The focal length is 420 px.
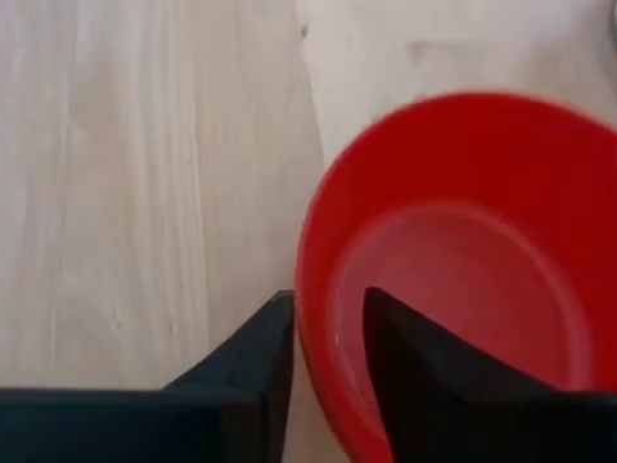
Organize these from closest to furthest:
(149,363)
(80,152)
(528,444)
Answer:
(528,444), (149,363), (80,152)

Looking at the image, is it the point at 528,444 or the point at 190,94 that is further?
the point at 190,94

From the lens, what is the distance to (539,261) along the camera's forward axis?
147 millimetres

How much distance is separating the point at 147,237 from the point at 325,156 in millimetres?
72

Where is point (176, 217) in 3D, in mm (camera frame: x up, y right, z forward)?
(5, -46, 141)

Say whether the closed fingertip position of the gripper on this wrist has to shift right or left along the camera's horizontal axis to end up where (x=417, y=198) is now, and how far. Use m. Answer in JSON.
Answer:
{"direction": "right", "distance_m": 0.033}

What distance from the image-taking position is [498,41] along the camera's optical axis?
0.197 metres

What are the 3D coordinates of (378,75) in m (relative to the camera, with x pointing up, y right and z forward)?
(0.066, 0.029, 0.178)

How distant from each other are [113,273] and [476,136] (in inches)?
4.82

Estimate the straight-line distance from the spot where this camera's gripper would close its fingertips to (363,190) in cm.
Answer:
3.9

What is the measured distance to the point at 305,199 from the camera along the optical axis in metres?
0.152

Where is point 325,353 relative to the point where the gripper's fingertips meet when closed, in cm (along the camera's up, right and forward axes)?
(-1.5, 0.1, 0.8)

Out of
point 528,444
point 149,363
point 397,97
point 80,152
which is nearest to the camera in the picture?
point 528,444

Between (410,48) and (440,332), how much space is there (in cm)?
14.8

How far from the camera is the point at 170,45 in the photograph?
0.548 feet

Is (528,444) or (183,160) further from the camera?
(183,160)

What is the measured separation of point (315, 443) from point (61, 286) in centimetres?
9.3

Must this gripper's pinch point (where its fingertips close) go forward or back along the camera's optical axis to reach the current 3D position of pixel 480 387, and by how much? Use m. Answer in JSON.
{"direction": "back", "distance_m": 0.049}

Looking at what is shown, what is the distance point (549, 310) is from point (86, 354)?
149mm

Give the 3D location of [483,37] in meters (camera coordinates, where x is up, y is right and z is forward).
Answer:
(0.089, 0.081, 0.197)

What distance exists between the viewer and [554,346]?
139 millimetres

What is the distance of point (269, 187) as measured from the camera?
5.96 inches

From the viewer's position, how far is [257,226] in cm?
14.5

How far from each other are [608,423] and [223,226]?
4.77 inches

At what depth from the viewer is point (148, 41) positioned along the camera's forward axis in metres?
0.166

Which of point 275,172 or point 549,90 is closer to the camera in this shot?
point 275,172

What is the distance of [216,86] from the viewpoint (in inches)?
6.43
